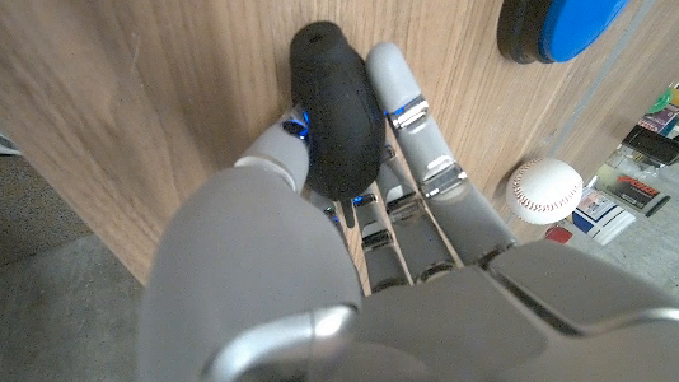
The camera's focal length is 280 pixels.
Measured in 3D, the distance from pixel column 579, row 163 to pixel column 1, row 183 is 143.5 cm.
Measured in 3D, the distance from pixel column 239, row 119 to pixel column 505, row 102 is 23.1 cm.
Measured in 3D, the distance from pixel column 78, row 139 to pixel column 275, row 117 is 8.5 cm.
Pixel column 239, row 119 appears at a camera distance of 14.3 cm.
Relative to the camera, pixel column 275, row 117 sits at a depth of 15.3 cm.
